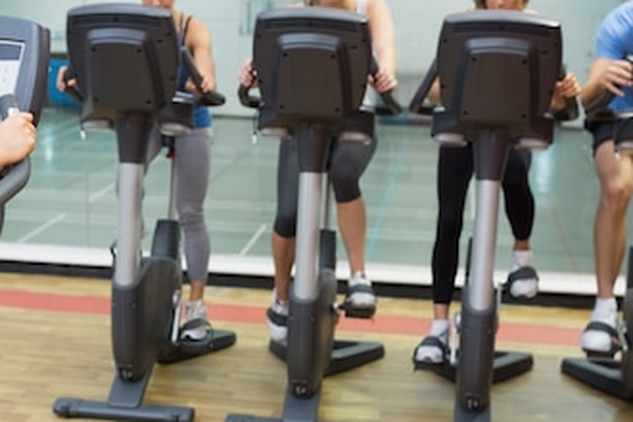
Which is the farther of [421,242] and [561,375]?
[421,242]

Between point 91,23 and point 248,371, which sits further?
point 248,371

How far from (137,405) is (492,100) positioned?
1605 millimetres

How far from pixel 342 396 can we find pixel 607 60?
1.55m

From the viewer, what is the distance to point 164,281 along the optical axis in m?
4.25

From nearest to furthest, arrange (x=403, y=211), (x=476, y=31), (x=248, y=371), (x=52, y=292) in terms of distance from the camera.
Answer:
(x=476, y=31) → (x=248, y=371) → (x=52, y=292) → (x=403, y=211)

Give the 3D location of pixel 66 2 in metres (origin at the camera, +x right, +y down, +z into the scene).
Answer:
(-1.32, -1.10, 5.91)

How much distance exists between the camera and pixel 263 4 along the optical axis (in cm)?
579

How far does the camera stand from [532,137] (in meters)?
3.68

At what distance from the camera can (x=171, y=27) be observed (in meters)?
3.63

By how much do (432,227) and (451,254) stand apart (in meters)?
1.95

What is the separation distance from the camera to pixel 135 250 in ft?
13.0

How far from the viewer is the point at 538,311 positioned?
5.49 m

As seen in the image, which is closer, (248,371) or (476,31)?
(476,31)

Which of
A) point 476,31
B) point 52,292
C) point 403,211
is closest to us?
point 476,31

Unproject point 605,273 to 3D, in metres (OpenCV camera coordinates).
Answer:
(1.07, 0.23, 4.34)

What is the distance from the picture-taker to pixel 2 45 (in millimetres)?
2414

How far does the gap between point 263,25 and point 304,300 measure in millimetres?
930

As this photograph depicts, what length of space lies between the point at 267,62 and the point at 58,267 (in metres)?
2.67

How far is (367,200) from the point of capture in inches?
256

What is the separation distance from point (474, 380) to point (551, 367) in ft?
3.20

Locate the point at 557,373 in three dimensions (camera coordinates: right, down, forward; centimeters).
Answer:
(95, 65, 460)

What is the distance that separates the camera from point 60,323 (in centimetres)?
504
